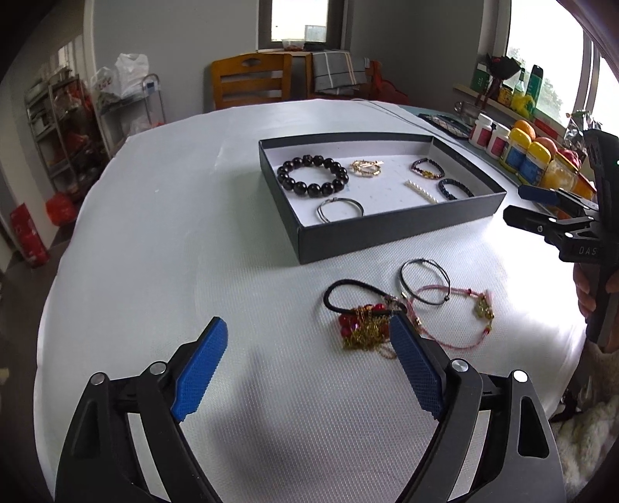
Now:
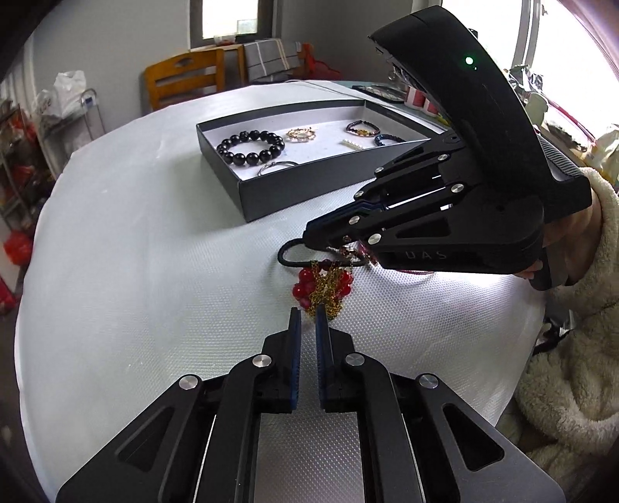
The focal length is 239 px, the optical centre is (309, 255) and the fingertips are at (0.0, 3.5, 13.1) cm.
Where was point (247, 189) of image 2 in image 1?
[306, 234]
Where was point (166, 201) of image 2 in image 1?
[221, 218]
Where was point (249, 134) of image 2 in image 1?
[312, 158]
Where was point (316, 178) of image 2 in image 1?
[378, 230]
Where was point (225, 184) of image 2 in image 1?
[283, 215]
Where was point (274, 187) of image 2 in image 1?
[335, 235]
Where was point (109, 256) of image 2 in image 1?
[154, 266]
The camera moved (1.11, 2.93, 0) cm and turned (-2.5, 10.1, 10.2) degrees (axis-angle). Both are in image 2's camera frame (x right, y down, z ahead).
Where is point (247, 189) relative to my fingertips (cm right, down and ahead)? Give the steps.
Match in image 1: (306, 234)
Lens distortion: too large to triangulate
Estimated depth ~ 16.3 cm
Right of the camera ~ -4.5 cm
Down from the camera ~ -4.8 cm
From the fingertips = (right, down, depth) - fingertips = (-4.5, -4.8, 16.3) - (0.0, 3.5, 13.1) = (-4.5, -8.3, 3.2) cm
If I closed now, would that point be between the fingertips? no
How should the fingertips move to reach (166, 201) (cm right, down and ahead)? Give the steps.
Match in image 1: (221, 218)
Lens distortion: too large to triangulate
Estimated depth ~ 20.5 cm
Right of the camera ~ -14.4 cm
Down from the camera ~ -5.5 cm
From the fingertips = (right, down, depth) - fingertips = (-14.4, -5.5, 20.5) - (0.0, 3.5, 13.1) = (-14.4, -9.0, 7.4) cm
If I closed now, would that point be between the fingertips? no
